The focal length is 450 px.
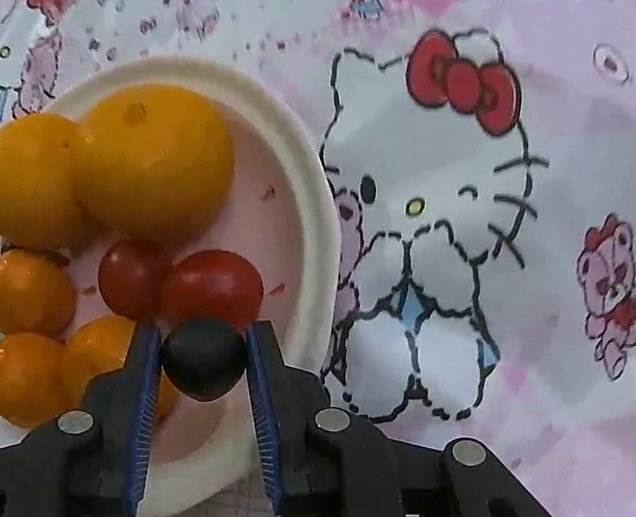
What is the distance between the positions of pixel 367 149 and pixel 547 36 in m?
0.082

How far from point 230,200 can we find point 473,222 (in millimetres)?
92

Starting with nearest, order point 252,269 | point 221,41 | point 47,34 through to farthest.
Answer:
point 252,269, point 221,41, point 47,34

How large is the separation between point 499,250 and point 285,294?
7.3cm

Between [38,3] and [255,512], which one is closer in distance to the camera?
[255,512]

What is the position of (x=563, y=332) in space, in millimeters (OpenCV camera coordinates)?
(82, 25, 131)

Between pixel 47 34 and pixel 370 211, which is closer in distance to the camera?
pixel 370 211

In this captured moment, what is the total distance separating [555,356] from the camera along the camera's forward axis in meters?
0.132

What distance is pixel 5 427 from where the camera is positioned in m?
0.159

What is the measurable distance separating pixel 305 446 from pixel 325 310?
0.060 m

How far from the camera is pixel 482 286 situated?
13.6 centimetres

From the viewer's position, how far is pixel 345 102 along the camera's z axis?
162 mm

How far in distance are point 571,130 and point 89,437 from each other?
155 mm

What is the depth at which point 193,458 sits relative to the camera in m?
0.142

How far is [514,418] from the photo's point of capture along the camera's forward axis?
129 millimetres

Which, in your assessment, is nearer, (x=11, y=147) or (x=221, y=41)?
(x=11, y=147)

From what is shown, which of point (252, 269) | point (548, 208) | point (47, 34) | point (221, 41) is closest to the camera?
point (548, 208)

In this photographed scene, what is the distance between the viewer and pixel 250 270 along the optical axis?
0.151m

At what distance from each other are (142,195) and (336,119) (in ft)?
0.248

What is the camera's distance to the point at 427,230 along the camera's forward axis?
140mm

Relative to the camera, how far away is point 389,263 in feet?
0.468

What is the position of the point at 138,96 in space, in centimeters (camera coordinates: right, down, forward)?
(-6.2, -5.7, 14.4)

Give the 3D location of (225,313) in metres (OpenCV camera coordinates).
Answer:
(-0.030, 0.019, 0.148)
